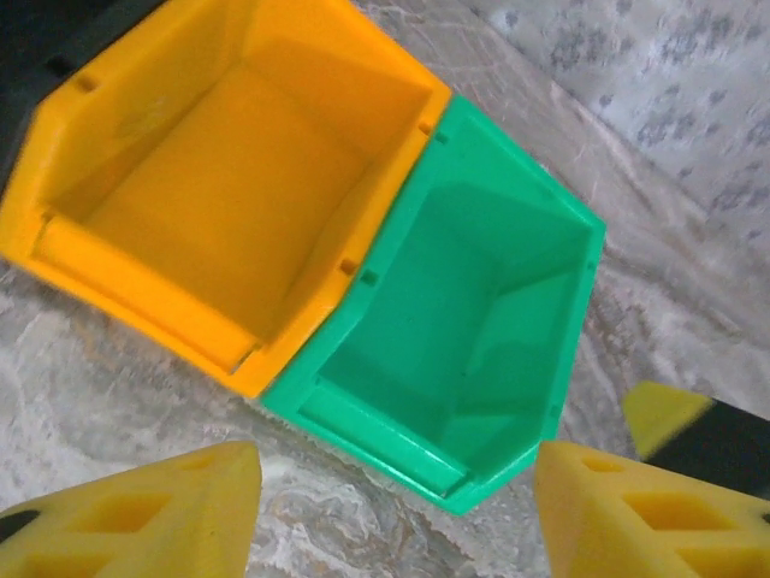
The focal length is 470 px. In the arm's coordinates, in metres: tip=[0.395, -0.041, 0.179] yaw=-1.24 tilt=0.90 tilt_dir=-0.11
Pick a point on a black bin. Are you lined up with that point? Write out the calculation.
Black bin: at (36, 54)
Going straight down, the gripper lands at: (239, 460)
Offset right in the picture ~ -0.098 m
Offset up in the picture ~ 0.133 m
Picture right, in the arm's axes = (cos(yaw), sin(yaw)) = (cos(-1.24), sin(-1.24)) = (0.325, -0.946)
Picture up, in the arm's axes = (-sin(yaw), cos(yaw)) = (0.946, 0.325)
Move = offset right * picture right + offset up * picture up = -0.098 * (0.325, -0.946) + 0.133 * (0.946, 0.325) = (0.094, 0.136) m
Target = tip + move = (0.395, -0.041) + (0.094, 0.136) = (0.489, 0.095) m
Distance to move = sqrt(0.094**2 + 0.136**2) = 0.165 m
Lined up (within 0.02 m)? 0.165 >= 0.02, so no
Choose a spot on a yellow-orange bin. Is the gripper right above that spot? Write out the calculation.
Yellow-orange bin: at (217, 181)
Going straight down, the gripper lands at: (239, 460)
Offset right in the picture ~ -0.029 m
Offset up in the picture ~ 0.143 m
Picture right, in the arm's axes = (cos(yaw), sin(yaw)) = (cos(-1.24), sin(-1.24)) = (0.325, -0.946)
Picture up, in the arm's axes = (-sin(yaw), cos(yaw)) = (0.946, 0.325)
Move = offset right * picture right + offset up * picture up = -0.029 * (0.325, -0.946) + 0.143 * (0.946, 0.325) = (0.126, 0.074) m
Target = tip + move = (0.395, -0.041) + (0.126, 0.074) = (0.521, 0.033) m
Distance to move = sqrt(0.126**2 + 0.074**2) = 0.146 m
Lined up (within 0.02 m)? 0.146 >= 0.02, so no
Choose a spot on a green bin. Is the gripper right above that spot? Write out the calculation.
Green bin: at (469, 301)
Going straight down, the gripper lands at: (239, 460)
Offset right in the picture ~ 0.136 m
Offset up in the picture ~ 0.099 m
Picture right, in the arm's axes = (cos(yaw), sin(yaw)) = (cos(-1.24), sin(-1.24)) = (0.325, -0.946)
Picture up, in the arm's axes = (-sin(yaw), cos(yaw)) = (0.946, 0.325)
Move = offset right * picture right + offset up * picture up = 0.136 * (0.325, -0.946) + 0.099 * (0.946, 0.325) = (0.138, -0.096) m
Target = tip + move = (0.395, -0.041) + (0.138, -0.096) = (0.533, -0.137) m
Distance to move = sqrt(0.138**2 + (-0.096)**2) = 0.168 m
Lined up (within 0.02 m)? 0.168 >= 0.02, so no
